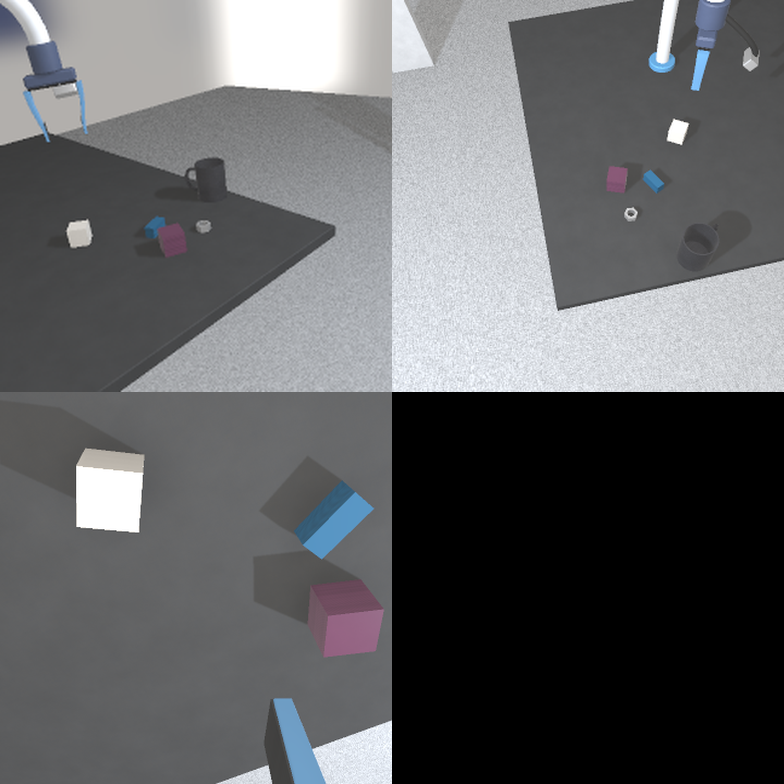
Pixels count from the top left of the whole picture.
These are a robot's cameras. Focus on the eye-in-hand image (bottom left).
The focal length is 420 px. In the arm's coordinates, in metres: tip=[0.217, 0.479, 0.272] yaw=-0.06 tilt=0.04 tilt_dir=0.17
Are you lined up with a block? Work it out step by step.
Block: at (109, 490)
Spot straight below the gripper: (145, 455)
Error right in the picture ~ -0.026 m
Error up in the picture ~ -0.012 m
Picture right, in the arm's axes = (cos(yaw), sin(yaw)) = (cos(-0.06), sin(-0.06)) = (0.998, -0.060)
Picture up, in the arm's axes = (-sin(yaw), cos(yaw)) = (0.060, 0.998)
Move = error right * picture right + error up * picture up = -0.026 * (0.998, -0.060) + (-0.012) * (0.060, 0.998) = (-0.027, -0.010) m
New position = tip + move = (0.217, 0.479) + (-0.027, -0.010) = (0.190, 0.469) m
Distance to move = sqrt((-0.027)**2 + (-0.010)**2) = 0.029 m
Lined up (within 0.02 m)? 0.029 >= 0.02, so no
